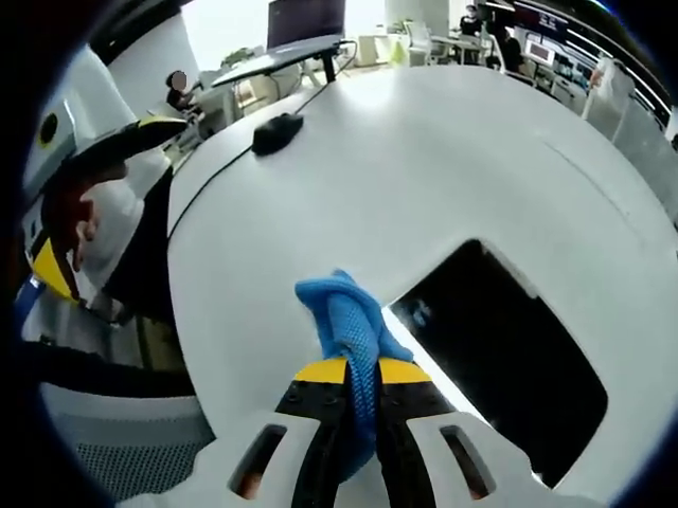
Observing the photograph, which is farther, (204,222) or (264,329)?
(204,222)

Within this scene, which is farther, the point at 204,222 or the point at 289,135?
the point at 289,135

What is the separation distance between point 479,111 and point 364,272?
15.12 inches

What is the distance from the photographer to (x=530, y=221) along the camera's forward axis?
171mm

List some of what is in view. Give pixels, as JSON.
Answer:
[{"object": "mirror", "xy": [509, 348]}]

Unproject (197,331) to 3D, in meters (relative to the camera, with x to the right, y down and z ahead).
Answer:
(-0.139, 0.065, 0.158)

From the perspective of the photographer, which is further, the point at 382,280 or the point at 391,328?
the point at 382,280

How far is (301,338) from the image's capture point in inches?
5.85

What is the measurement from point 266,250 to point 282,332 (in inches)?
3.06

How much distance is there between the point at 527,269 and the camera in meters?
0.149

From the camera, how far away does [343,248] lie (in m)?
0.181

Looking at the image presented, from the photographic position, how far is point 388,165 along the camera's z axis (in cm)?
22.8

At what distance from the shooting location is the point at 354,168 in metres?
0.231

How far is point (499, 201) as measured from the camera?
0.613ft

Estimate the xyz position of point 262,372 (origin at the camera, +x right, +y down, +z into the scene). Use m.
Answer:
(-0.065, 0.081, 0.138)

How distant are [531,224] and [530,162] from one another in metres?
0.132

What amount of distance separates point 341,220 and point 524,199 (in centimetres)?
20.1

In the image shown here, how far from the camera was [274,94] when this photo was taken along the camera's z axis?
217.5 cm
